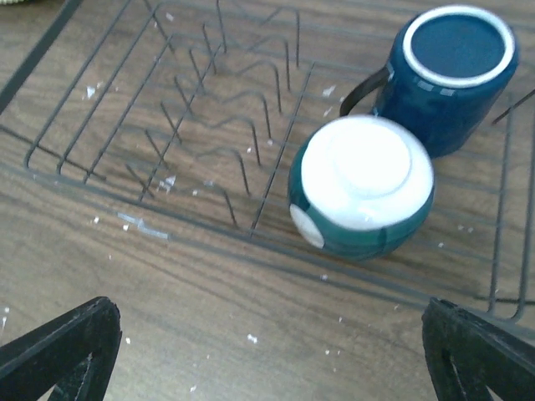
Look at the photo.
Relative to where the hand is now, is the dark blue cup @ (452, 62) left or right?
Should be right.
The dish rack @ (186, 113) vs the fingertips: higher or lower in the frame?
In the frame, the dish rack @ (186, 113) appears higher than the fingertips.
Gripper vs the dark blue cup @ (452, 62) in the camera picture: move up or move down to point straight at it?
Move the hand up.
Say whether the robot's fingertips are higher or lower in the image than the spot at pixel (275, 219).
The robot's fingertips are lower in the image.
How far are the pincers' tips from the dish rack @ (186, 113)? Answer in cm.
30.6 cm in a straight line.
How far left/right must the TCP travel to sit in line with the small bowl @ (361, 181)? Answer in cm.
Should be 6.1 cm right.
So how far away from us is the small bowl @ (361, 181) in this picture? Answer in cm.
Close to 21.8 cm.
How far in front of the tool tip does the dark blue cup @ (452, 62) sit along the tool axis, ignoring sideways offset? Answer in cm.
Close to 17.2 cm.
